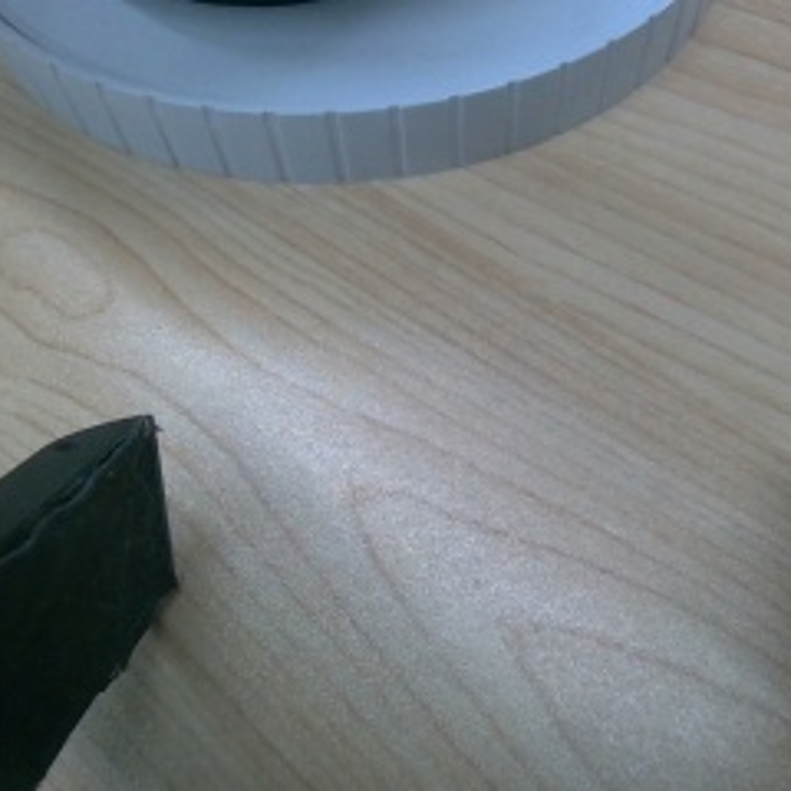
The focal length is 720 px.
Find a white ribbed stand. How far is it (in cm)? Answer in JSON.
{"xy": [331, 90], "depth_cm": 11.8}
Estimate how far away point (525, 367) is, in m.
0.110
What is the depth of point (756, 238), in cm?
12.1
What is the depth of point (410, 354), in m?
0.111
